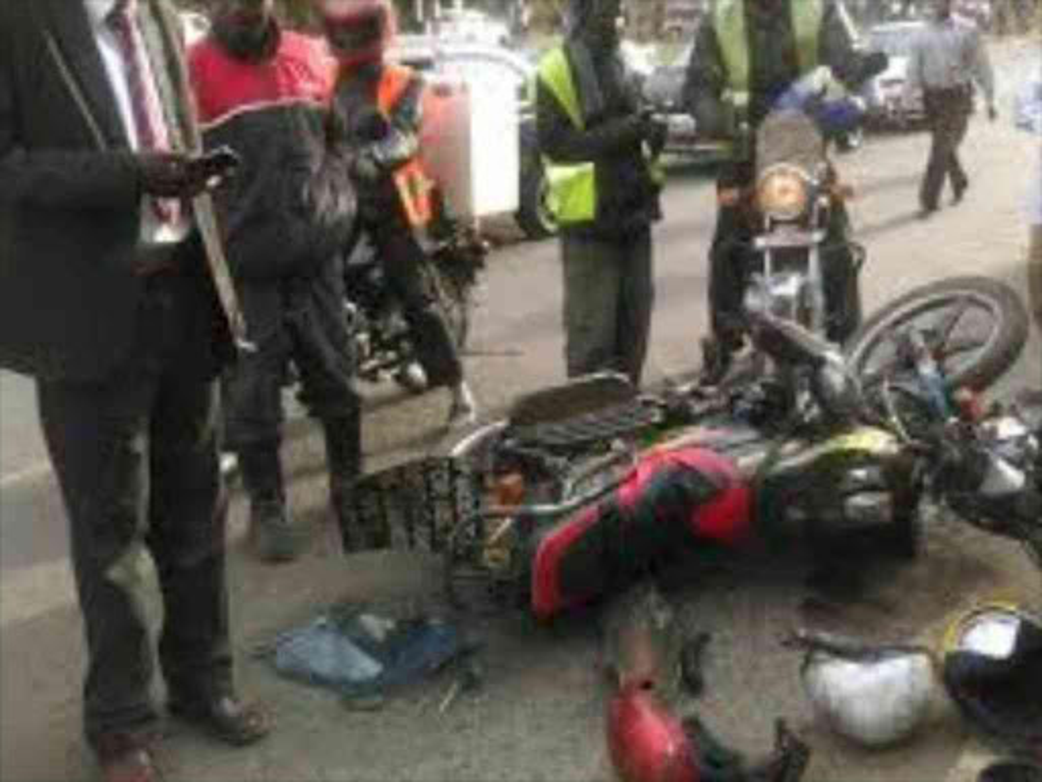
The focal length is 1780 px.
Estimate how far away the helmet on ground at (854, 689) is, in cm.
430.5
